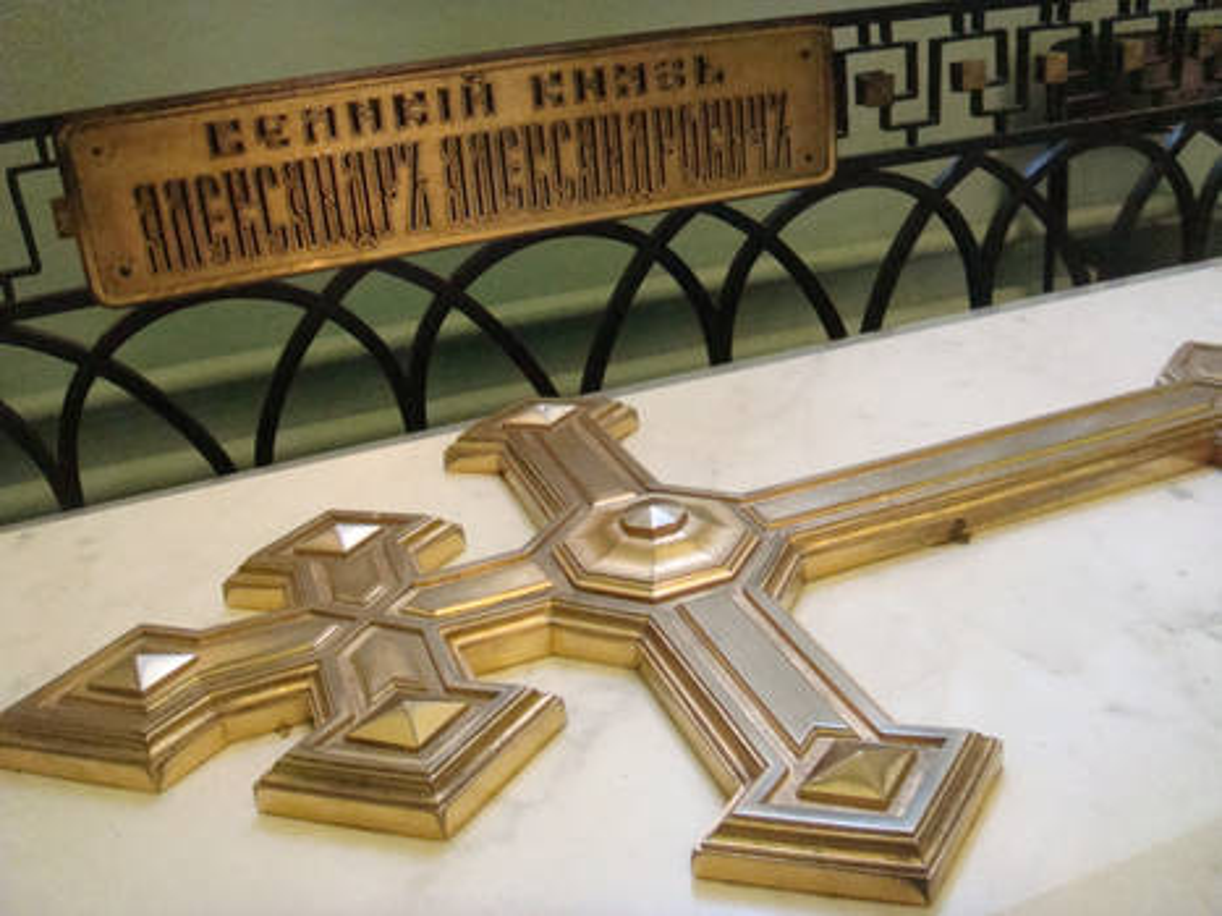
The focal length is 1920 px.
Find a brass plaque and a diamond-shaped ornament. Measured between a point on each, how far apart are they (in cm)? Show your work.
Brass plaque: at (440, 155), depth ≈ 127.4 cm
Diamond-shaped ornament: at (406, 723), depth ≈ 90.8 cm
Difference across the image ≈ 32.6 cm
Depth difference = 127.4 - 90.8 = 36.6 cm
Distance = √(difference across the image² + depth difference²) = √(32.6² + 36.6²) = 49.0 cm
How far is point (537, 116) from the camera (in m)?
1.289
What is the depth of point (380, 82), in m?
1.241
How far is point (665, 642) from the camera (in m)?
0.969
